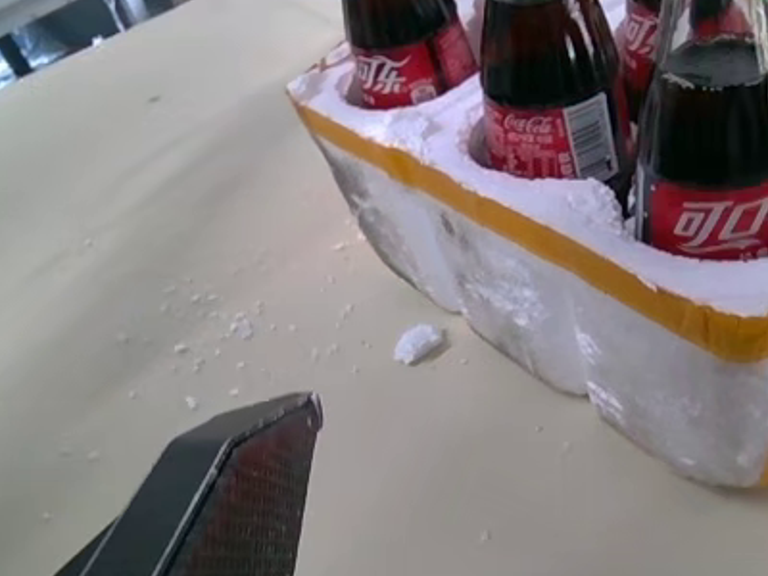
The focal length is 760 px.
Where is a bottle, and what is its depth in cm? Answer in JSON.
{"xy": [409, 43], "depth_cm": 29.9}
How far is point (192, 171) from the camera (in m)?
0.525
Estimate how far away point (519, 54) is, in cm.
24.0
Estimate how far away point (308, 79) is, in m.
0.334
